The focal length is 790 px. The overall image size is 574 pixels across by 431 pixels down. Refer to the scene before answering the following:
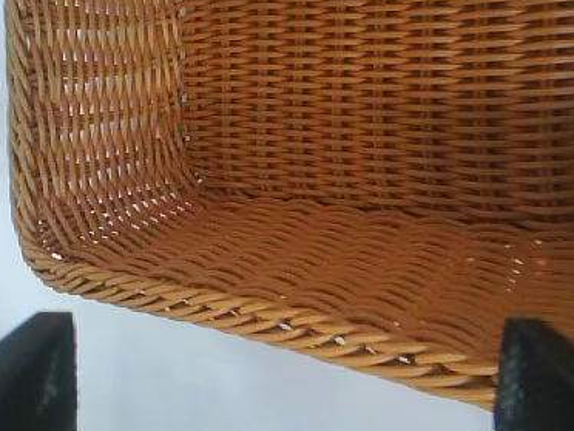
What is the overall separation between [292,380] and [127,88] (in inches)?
6.23

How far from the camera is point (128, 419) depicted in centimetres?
45.8

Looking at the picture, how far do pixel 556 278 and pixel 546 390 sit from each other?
0.510 feet

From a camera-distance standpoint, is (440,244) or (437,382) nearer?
(437,382)

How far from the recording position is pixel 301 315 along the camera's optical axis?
0.252 metres

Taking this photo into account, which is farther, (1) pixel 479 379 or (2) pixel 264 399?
(2) pixel 264 399

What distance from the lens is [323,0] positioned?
33.1cm

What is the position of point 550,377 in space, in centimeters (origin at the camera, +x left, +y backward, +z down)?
(-3.4, -10.3, 2.1)

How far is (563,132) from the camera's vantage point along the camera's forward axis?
10.76 inches

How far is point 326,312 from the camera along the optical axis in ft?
0.826

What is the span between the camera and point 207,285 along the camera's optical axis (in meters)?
0.292

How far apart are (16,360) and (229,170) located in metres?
0.277

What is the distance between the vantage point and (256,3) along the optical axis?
353 millimetres

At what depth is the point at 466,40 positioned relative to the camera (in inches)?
11.50

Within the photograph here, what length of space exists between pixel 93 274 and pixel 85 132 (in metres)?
0.076

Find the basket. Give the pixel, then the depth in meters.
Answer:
(97, 73), 0.364 meters

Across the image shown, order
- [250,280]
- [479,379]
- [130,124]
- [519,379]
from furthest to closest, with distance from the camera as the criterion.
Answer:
[130,124] → [250,280] → [479,379] → [519,379]

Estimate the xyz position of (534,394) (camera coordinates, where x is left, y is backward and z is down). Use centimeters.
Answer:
(-3.3, -10.8, 2.4)
